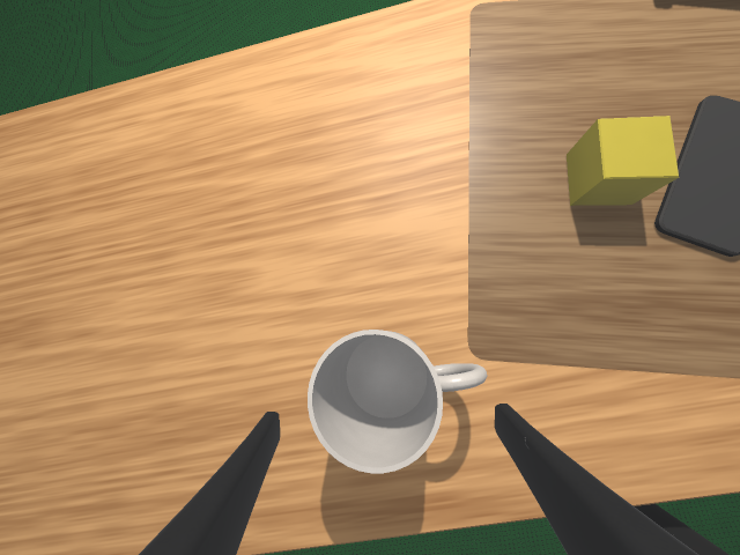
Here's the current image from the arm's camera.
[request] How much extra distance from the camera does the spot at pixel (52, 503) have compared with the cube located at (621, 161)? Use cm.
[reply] 6.2 centimetres
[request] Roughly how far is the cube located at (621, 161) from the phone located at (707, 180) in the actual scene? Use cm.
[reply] 10.9 centimetres
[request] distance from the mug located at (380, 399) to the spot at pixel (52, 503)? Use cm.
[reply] 34.7 centimetres
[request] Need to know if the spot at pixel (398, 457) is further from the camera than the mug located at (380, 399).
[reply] No
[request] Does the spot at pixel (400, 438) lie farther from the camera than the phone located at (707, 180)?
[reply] No
